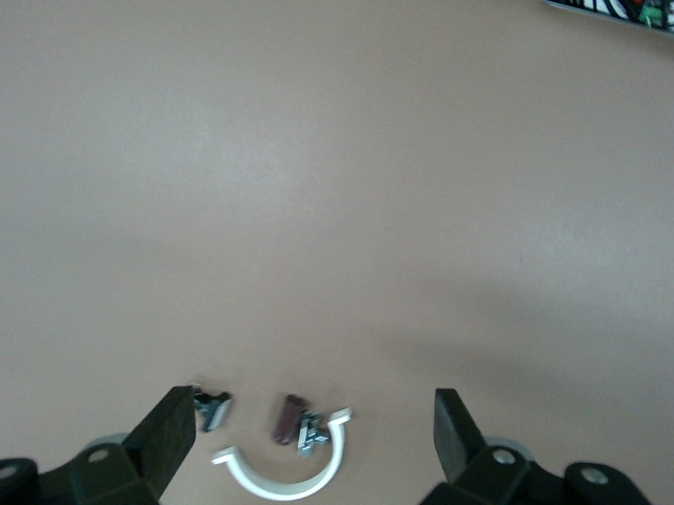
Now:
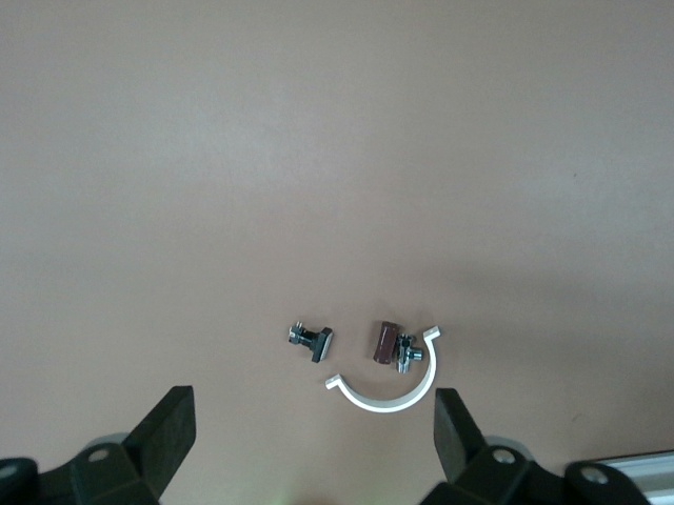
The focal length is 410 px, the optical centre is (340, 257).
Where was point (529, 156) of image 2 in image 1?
[473, 233]
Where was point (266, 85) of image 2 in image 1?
[192, 114]
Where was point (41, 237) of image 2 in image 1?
out of view
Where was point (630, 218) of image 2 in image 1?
[579, 318]
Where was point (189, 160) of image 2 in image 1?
[97, 184]
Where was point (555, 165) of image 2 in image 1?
[501, 247]
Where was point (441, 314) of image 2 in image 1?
[356, 394]
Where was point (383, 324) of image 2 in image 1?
[288, 398]
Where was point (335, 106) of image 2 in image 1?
[264, 148]
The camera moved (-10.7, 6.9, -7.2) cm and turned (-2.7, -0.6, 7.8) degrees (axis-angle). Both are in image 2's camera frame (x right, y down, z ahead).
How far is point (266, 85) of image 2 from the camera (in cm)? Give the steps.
Same point in image 1: (192, 114)
Lens distortion: small
With the camera's turn undone = (192, 114) rotated by (2.7, 0.6, -7.8) degrees = (175, 114)
Shift in x = 175 - 266 = -91 px
Pixels from centre = 175 - 340 = -165 px
Depth = (focal length * move right - pixels from centre * move ahead) / shift = (410 * (-10.7) - (-165) * (-7.2)) / (-91) = (-4387 - 1188) / (-91) = -5575 / (-91) = 61.3 cm
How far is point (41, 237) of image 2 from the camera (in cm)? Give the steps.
Same point in image 1: out of view, so can't triangulate
Estimated depth: about 66.3 cm
